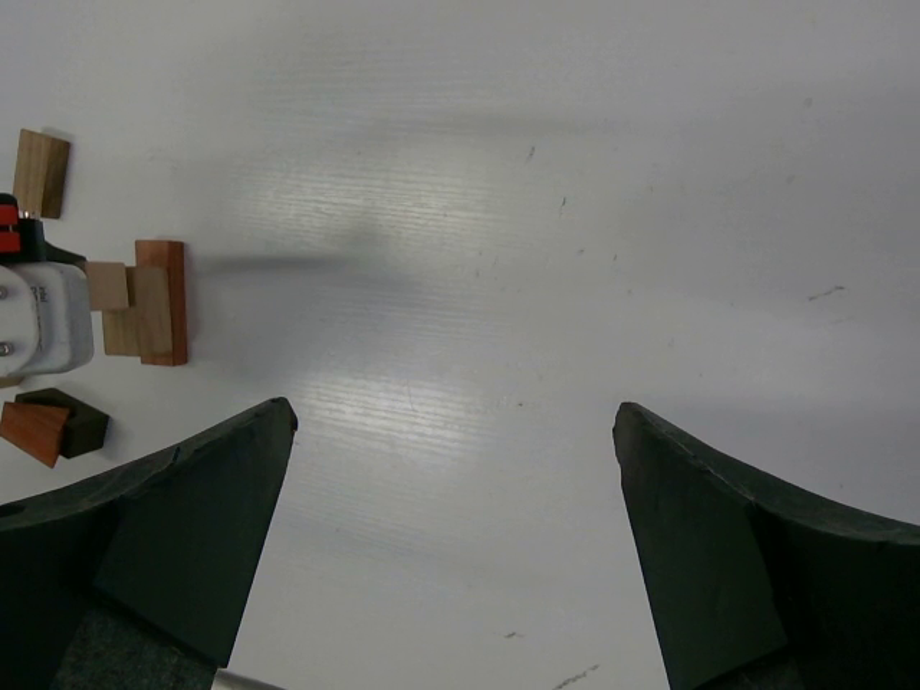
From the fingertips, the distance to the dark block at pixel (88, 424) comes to 40.1cm.
